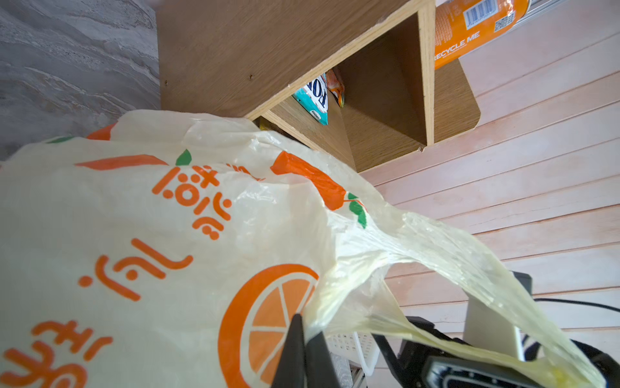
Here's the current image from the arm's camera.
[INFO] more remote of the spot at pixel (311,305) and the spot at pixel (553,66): The spot at pixel (553,66).
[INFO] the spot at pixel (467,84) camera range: 39 cm.
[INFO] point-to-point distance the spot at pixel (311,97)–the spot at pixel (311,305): 26 cm.
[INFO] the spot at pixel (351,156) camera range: 47 cm.
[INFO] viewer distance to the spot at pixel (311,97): 28 cm.
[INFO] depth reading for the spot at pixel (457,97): 39 cm.
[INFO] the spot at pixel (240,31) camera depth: 24 cm.
